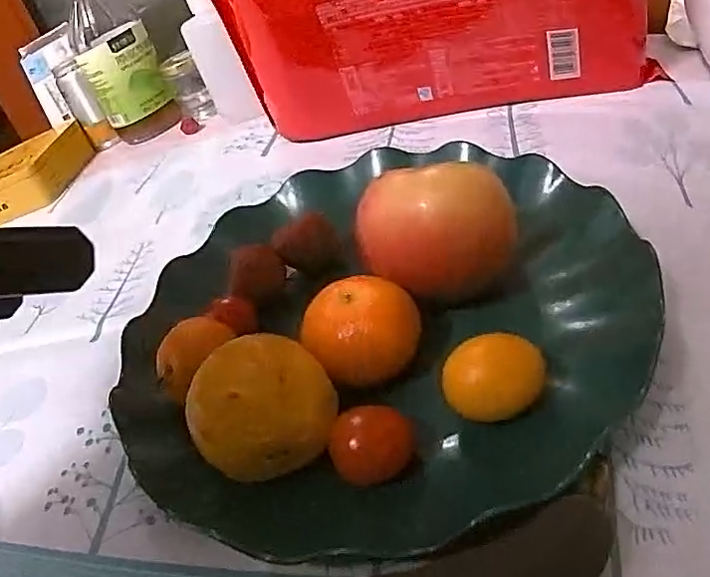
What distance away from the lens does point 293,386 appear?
201mm

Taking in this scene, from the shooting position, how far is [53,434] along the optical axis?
0.951 ft

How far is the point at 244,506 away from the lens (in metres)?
0.204

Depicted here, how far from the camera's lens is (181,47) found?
1.863ft

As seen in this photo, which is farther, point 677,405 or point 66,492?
point 66,492

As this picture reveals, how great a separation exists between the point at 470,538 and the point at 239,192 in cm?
31.4

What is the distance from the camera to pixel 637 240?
239 mm

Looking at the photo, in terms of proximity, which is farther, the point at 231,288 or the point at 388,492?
the point at 231,288

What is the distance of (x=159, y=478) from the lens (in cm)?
21.4

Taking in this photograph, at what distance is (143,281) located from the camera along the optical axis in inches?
14.67

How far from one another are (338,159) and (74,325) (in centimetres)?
20.6

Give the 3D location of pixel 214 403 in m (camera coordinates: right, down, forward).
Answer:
(-0.048, 0.038, 0.201)

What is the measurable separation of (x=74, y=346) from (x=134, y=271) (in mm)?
66

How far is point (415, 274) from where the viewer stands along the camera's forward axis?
241mm

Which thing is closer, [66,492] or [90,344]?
[66,492]

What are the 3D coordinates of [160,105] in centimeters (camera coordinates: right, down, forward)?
(-18.9, -19.2, 57.2)

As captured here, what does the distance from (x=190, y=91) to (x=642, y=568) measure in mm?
547

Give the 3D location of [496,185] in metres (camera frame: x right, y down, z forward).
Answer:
(0.055, -0.042, 0.236)

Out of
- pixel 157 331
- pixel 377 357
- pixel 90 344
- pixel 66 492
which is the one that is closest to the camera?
pixel 377 357

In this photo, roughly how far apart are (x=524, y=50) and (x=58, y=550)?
0.402 meters

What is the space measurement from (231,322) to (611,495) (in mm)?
176

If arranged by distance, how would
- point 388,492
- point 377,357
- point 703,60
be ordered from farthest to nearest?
point 703,60 > point 377,357 > point 388,492

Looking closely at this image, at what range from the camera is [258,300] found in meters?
0.290
